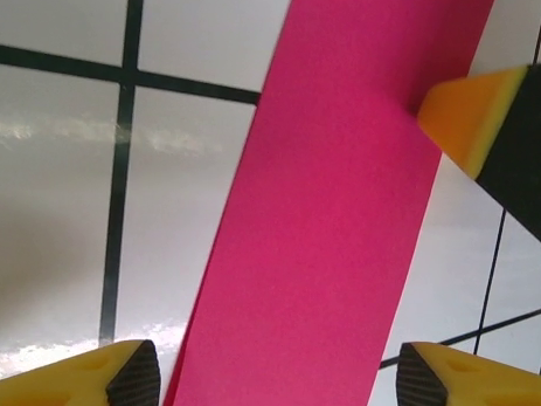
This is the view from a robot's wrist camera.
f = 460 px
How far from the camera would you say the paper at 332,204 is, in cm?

15.8 centimeters

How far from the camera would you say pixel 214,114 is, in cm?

12.4 centimeters

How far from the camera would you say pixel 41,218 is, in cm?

10.3 centimeters

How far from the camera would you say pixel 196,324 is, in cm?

13.5 centimeters

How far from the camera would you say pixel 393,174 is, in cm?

17.5 centimeters

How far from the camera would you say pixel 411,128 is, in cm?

17.6 centimeters

